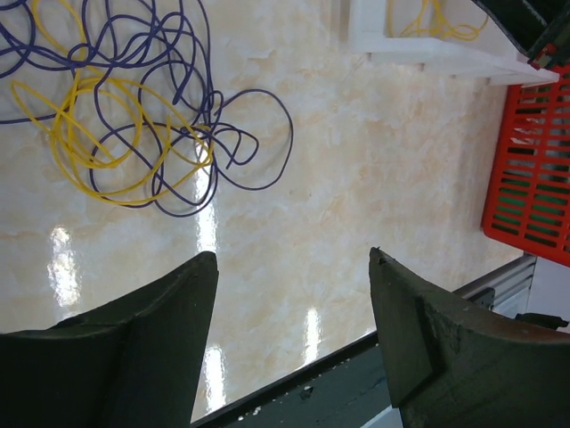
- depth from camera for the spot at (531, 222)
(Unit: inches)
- 19.7in.
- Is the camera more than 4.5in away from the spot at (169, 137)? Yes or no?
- Yes.
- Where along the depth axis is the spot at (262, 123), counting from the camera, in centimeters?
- 28.4cm.
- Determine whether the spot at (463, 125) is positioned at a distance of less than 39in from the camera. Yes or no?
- Yes.
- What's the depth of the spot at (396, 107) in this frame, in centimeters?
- 38.1cm.
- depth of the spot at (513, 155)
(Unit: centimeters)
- 52.1cm.
